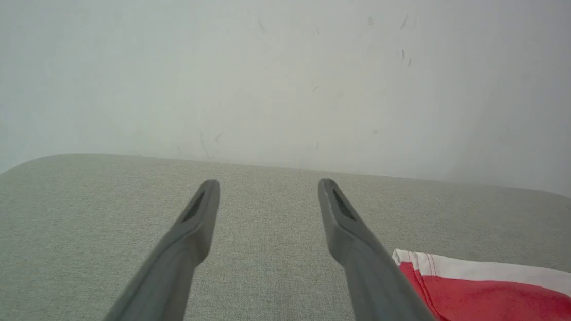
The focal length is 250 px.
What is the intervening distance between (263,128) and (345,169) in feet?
0.730

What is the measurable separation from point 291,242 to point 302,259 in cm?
2.5

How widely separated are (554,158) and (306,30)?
0.699m

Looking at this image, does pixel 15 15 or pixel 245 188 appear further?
pixel 15 15

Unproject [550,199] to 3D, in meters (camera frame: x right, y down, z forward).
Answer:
(0.495, 0.073, 0.467)

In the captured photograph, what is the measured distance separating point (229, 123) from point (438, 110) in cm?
45.8

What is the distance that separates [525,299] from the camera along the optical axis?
9.09 inches

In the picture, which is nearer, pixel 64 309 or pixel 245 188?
pixel 64 309

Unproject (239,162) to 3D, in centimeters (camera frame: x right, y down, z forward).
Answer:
(-11.0, 0.4, 60.3)

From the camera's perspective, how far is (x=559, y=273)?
27.8 cm

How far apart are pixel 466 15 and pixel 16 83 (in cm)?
91.3

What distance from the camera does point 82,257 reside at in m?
0.233

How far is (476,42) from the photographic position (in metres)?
0.486

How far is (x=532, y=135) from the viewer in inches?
23.31

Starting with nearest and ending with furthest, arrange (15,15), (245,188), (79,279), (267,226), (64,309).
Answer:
(64,309), (79,279), (267,226), (245,188), (15,15)

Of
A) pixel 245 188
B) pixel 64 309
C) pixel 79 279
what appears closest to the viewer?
pixel 64 309

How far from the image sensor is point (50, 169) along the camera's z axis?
0.373m

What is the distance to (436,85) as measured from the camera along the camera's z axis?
20.73 inches

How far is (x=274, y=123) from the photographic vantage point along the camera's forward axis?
1.833 ft

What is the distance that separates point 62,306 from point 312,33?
0.506 metres

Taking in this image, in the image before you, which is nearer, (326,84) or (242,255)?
(242,255)

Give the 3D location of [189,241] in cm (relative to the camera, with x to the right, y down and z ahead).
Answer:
(-2.8, 2.4, 7.5)

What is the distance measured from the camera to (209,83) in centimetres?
51.1
